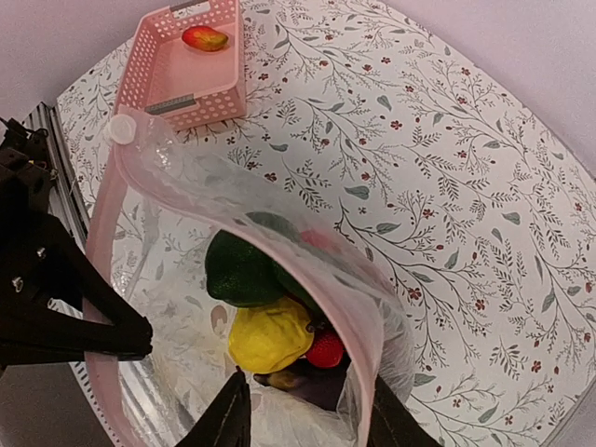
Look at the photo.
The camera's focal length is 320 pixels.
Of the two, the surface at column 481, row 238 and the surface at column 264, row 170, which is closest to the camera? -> the surface at column 481, row 238
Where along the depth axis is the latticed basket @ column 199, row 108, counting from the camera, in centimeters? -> 42.6 cm
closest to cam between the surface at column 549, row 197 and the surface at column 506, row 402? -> the surface at column 506, row 402
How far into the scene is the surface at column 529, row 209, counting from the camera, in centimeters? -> 37.6 cm
